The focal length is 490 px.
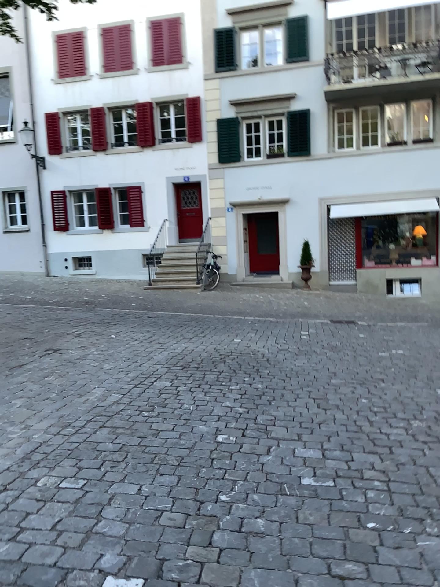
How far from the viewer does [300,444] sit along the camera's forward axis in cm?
325

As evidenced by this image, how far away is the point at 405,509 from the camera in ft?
8.07

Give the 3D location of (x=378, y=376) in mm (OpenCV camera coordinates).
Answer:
(1618, 905, 4977)

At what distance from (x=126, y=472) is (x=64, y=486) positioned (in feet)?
1.15

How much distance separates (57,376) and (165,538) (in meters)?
2.99

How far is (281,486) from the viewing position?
8.80ft

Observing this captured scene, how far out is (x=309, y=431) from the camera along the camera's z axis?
351cm

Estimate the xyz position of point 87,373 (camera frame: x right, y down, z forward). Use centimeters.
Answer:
(-133, 88, 495)

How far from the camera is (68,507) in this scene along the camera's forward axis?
246 cm

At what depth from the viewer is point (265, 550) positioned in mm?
2121

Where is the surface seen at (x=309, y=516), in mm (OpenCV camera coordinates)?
(440, 1115, 2385)

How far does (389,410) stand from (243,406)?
3.88ft

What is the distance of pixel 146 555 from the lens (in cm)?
208

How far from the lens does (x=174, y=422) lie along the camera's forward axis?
3.67 meters

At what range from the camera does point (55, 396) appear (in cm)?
423

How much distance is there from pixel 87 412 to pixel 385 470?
2230mm
